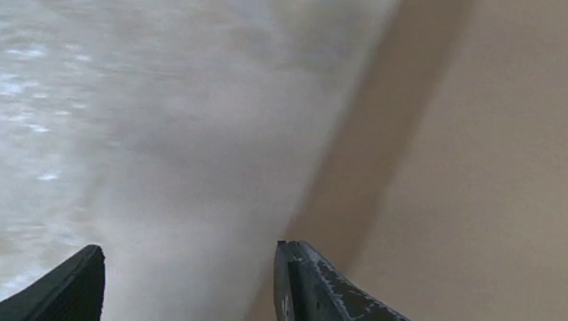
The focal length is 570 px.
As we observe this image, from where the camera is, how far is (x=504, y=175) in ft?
0.538

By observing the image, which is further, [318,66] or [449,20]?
[318,66]

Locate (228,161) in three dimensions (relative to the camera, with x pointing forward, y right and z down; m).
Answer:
(0.204, -0.021, 0.000)

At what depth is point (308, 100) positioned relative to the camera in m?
0.208

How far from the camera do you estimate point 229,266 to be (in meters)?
0.209

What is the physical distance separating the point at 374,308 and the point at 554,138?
3.71 inches

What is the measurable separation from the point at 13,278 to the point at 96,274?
3.49 inches

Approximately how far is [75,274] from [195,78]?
104mm

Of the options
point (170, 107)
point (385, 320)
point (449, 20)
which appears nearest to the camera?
point (385, 320)

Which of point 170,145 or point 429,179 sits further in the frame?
point 170,145

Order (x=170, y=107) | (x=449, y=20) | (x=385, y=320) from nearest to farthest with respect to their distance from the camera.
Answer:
1. (x=385, y=320)
2. (x=449, y=20)
3. (x=170, y=107)

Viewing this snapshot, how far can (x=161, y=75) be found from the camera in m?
0.196

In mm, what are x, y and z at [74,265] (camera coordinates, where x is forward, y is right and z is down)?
(117, -45, 22)

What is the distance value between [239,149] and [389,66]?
2.44 inches

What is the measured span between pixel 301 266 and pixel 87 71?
0.369ft

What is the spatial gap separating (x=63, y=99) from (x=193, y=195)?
0.186 ft

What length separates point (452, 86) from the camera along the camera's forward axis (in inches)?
6.15

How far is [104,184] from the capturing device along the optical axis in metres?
0.196

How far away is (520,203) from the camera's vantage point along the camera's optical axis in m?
0.166

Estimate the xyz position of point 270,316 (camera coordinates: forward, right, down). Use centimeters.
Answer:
(21.0, -0.6, 5.8)

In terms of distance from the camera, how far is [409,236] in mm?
159

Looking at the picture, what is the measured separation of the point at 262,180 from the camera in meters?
0.208
